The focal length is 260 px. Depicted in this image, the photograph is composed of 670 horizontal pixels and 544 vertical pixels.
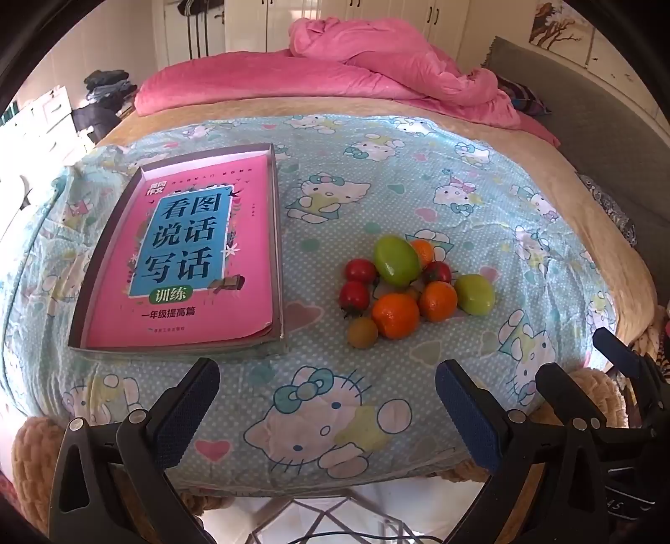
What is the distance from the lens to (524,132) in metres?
0.84

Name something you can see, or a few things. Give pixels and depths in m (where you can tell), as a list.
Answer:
- bed (578, 234)
- tray (277, 234): 0.244 m

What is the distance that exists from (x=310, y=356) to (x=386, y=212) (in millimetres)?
210

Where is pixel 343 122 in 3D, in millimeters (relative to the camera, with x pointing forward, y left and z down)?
(475, -29, -354)

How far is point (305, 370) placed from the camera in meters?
0.20

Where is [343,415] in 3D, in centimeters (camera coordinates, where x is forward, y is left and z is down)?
(18.6, -1.0, 10.2)

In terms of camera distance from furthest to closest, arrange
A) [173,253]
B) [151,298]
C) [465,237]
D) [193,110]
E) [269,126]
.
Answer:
[193,110] > [269,126] > [465,237] > [173,253] > [151,298]

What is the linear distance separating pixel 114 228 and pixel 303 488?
1.201ft

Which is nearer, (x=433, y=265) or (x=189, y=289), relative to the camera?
(x=189, y=289)

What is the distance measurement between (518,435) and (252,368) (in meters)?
0.19

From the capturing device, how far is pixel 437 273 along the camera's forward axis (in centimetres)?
25.1

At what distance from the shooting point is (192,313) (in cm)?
21.3

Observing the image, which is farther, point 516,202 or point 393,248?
point 516,202

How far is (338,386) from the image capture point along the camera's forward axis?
0.652ft

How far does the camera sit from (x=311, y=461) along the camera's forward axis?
0.567ft

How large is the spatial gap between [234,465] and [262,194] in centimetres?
30.0

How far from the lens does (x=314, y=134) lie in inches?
17.13

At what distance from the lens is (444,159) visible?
1.411 ft
